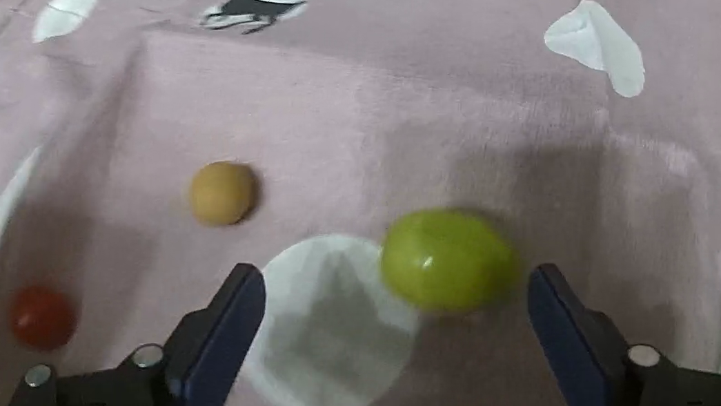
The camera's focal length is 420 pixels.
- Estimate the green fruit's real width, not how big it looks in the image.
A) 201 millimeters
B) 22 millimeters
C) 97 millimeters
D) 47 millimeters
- D
